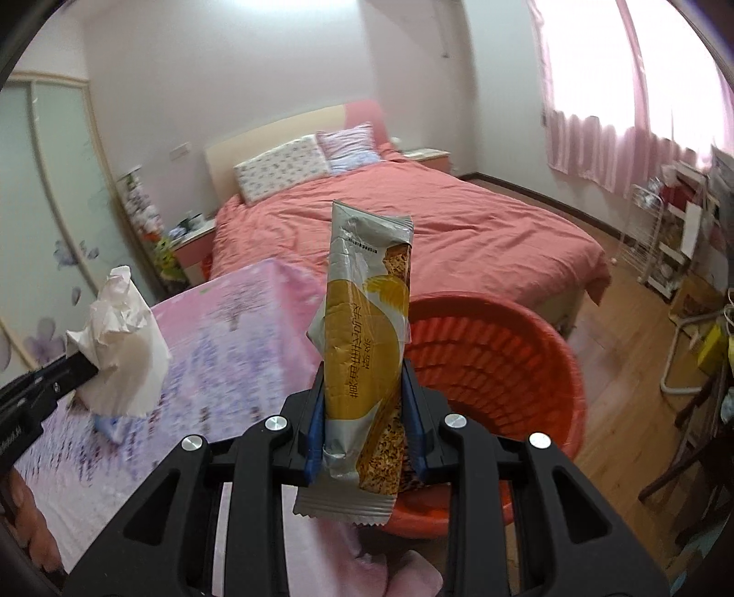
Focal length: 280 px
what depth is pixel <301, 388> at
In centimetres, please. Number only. 27.0
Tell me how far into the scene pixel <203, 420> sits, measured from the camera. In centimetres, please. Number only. 24.0
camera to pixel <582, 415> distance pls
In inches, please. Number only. 6.9
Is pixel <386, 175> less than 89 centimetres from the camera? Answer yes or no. no
